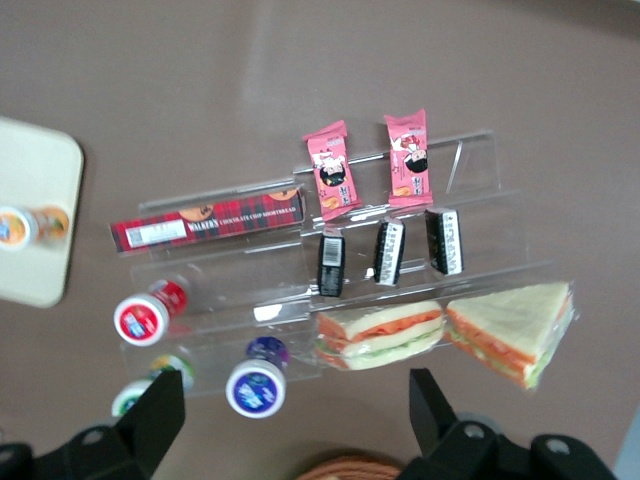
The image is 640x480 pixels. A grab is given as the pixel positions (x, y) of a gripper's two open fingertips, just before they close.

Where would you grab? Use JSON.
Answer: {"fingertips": [[129, 287], [172, 339]]}

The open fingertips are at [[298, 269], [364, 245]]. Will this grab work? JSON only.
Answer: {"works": true}

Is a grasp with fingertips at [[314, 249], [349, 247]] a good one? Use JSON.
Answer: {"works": true}

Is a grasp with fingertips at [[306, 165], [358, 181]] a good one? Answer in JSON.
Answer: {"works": true}

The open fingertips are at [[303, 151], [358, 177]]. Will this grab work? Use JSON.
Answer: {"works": true}

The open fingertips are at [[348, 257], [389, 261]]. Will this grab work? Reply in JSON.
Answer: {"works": false, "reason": "finger_hits_object"}

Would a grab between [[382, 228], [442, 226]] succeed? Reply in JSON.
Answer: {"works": false, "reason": "finger_hits_object"}

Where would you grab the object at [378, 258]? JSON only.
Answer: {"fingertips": [[366, 246], [407, 251]]}

